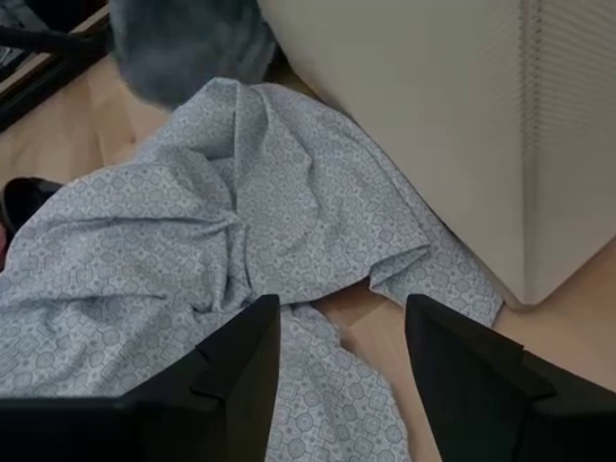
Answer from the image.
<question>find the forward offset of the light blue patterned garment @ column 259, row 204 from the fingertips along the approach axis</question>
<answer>16.4cm</answer>
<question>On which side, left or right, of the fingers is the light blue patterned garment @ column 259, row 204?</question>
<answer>left</answer>
